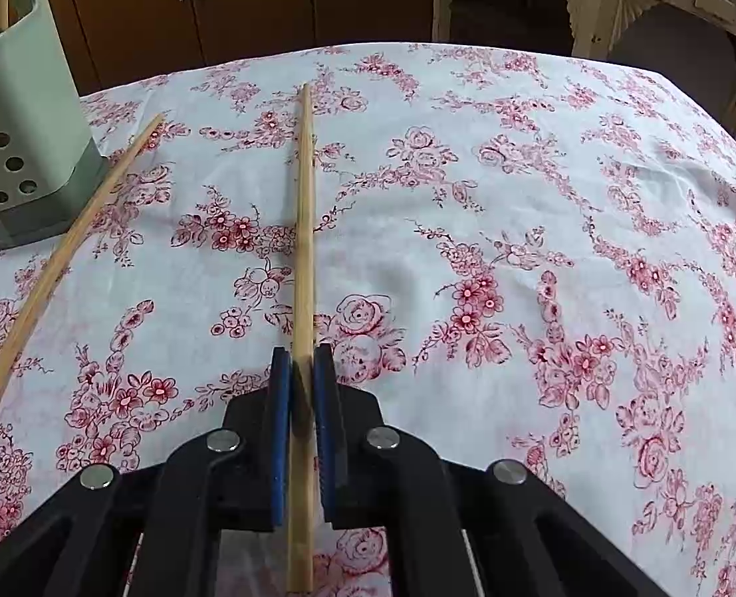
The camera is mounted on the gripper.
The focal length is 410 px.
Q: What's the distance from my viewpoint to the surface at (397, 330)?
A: about 14.4 cm
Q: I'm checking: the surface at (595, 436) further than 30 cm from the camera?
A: nope
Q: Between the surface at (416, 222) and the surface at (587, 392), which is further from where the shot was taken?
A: the surface at (416, 222)
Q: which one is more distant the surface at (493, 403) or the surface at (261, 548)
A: the surface at (493, 403)
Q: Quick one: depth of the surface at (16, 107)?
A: about 10.7 cm
